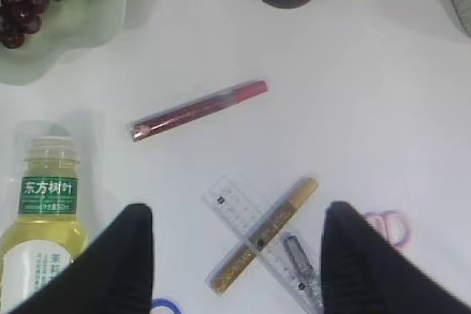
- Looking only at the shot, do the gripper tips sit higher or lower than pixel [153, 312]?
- higher
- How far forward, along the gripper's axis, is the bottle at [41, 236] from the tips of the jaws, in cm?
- 21.1 cm
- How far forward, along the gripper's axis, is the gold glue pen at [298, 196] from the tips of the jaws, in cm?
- 30.9 cm
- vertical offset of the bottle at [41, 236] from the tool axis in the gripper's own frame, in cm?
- 14.9 cm down
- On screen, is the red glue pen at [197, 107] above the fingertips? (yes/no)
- yes
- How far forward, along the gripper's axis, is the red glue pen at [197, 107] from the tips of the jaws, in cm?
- 33.4 cm
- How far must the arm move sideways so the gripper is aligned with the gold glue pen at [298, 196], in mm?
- 58 mm to the right
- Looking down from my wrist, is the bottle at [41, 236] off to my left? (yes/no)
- yes
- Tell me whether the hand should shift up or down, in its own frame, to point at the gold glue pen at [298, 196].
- down
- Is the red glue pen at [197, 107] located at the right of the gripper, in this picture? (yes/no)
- no
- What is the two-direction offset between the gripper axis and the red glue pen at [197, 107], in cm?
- 3.2 cm to the left, then 10.2 cm down
